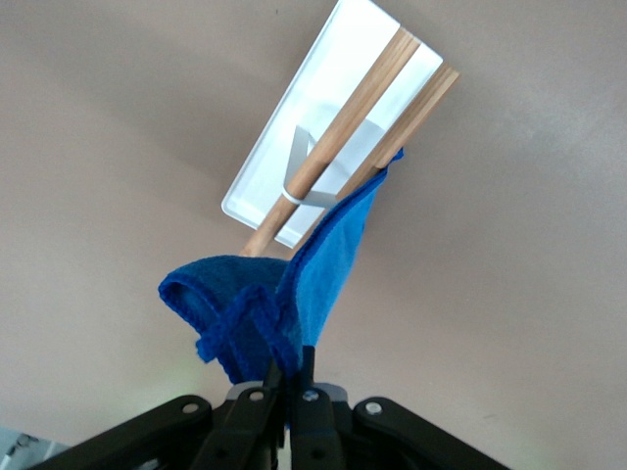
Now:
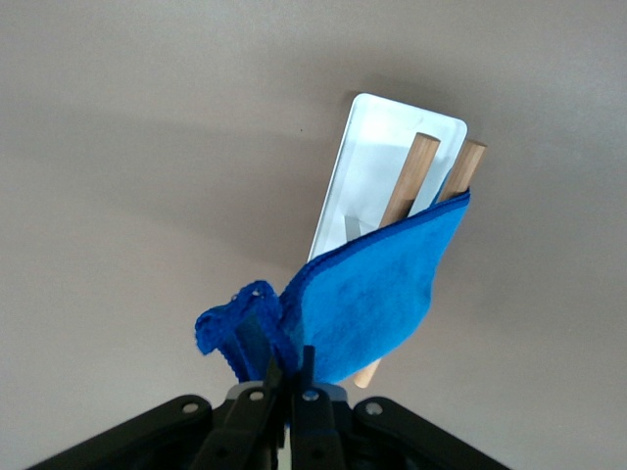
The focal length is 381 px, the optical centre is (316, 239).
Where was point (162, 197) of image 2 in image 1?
[95, 34]
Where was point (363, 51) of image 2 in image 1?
out of view
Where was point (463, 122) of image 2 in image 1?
[442, 62]
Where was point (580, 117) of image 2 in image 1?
[545, 96]
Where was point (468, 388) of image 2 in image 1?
[363, 331]
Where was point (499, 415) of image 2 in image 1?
[382, 362]
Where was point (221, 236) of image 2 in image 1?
[157, 105]
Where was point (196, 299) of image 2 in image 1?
[111, 169]
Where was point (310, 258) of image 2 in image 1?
[248, 158]
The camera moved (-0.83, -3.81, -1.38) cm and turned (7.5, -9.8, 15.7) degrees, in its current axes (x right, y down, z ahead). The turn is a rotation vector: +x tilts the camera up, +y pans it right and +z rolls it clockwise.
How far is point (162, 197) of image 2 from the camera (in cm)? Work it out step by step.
Same point in image 1: (95, 34)
Lens distortion: small
Without the rotation = (95, 34) rotated by (-7.5, 9.8, -15.7) degrees = (149, 157)
Disparity in y = 157 - 197 = -40 px
Pixels from centre = 157 - 239 = -82 px
Depth = (focal length · move down - pixels from centre · move ahead) / disparity = (381 · (-3.81) - (-82) · (-1.38)) / (-40) = (-1451.61 - 113.16) / (-40) = -1564.77 / (-40) = 39.1 cm
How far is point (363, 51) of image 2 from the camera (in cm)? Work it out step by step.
Same point in image 1: out of view, so can't triangulate
Depth ≈ 32.2 cm
